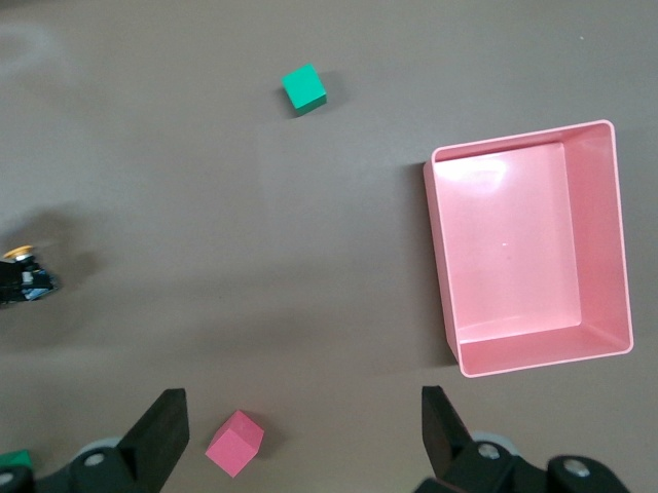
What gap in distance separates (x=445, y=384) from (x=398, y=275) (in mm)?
201

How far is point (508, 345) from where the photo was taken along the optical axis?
62.1 cm

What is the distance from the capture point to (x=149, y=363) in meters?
0.663

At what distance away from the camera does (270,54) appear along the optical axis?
0.607m

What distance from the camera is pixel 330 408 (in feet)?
2.187

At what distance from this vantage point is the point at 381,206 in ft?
2.064

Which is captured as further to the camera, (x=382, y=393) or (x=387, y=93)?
(x=382, y=393)

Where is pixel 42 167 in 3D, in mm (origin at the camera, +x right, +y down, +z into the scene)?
(-462, -129, 631)

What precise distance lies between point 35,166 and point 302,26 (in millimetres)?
479

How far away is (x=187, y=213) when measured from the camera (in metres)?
0.635

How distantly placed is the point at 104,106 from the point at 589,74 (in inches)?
29.60

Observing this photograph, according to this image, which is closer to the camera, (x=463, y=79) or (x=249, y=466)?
(x=463, y=79)

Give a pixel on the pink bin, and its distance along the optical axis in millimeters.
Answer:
(528, 247), 631 millimeters

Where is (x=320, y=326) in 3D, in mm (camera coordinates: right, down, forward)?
(-18, 128, 652)

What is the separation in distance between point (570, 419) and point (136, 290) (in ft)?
2.470

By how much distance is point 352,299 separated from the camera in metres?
0.646

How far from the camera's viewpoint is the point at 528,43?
59.8 centimetres

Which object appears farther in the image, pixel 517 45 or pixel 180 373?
pixel 180 373
